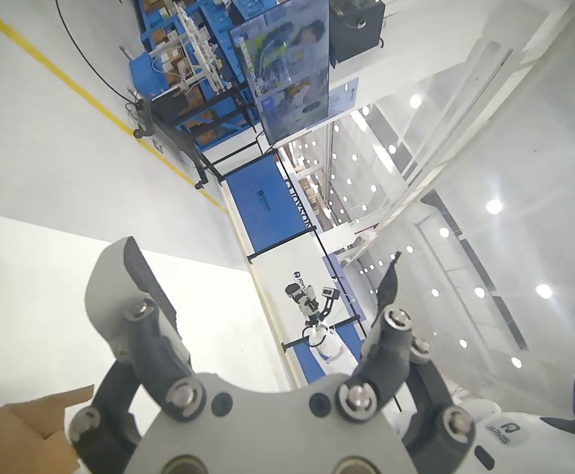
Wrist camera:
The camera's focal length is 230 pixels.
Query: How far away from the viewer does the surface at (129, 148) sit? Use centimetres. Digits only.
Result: 163.9
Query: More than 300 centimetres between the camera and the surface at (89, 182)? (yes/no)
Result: No.
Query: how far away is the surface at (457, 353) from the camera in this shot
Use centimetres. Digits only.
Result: 531.1
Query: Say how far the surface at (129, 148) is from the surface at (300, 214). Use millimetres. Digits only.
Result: 2430
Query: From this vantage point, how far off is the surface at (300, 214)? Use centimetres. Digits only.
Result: 360.5
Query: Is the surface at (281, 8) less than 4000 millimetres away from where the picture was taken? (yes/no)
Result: Yes.
